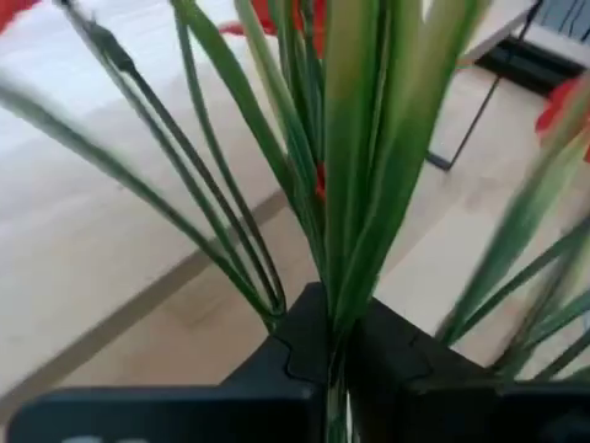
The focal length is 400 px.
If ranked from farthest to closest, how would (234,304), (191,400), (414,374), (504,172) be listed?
(504,172) → (234,304) → (414,374) → (191,400)

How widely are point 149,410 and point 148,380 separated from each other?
209 millimetres

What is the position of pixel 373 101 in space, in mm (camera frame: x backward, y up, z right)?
(-85, 25, 16)

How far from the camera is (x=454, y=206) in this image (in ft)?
1.010

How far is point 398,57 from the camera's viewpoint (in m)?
0.082

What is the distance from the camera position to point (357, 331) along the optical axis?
0.080 m

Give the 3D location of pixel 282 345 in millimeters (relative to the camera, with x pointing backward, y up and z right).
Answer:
(-70, -22, -2)

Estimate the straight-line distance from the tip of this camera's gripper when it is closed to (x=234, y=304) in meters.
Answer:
0.151

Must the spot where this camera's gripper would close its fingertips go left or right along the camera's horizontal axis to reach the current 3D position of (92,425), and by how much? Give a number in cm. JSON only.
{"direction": "left", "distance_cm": 2.7}

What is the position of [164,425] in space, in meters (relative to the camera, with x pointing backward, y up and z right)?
(-0.035, -0.018, -0.012)

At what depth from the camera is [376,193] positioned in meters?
0.089

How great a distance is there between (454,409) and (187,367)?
208mm

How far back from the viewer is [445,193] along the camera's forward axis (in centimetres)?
31.4

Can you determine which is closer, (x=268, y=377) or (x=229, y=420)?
(x=229, y=420)

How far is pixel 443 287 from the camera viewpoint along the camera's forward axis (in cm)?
26.7

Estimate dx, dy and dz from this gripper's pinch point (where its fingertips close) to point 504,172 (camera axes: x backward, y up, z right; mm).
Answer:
(-223, 61, 165)

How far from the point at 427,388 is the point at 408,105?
2.23 inches

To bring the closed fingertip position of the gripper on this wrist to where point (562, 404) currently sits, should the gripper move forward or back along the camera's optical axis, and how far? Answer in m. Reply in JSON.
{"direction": "back", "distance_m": 0.075}

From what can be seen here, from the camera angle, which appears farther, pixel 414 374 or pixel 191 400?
pixel 414 374

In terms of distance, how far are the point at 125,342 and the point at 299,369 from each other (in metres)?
0.200

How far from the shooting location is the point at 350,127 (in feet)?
0.280

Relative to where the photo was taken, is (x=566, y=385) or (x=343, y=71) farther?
(x=343, y=71)

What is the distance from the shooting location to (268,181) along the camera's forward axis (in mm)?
305

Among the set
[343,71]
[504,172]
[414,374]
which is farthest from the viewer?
[504,172]

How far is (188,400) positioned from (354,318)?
5.4 cm

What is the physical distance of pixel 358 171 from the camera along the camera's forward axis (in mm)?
88
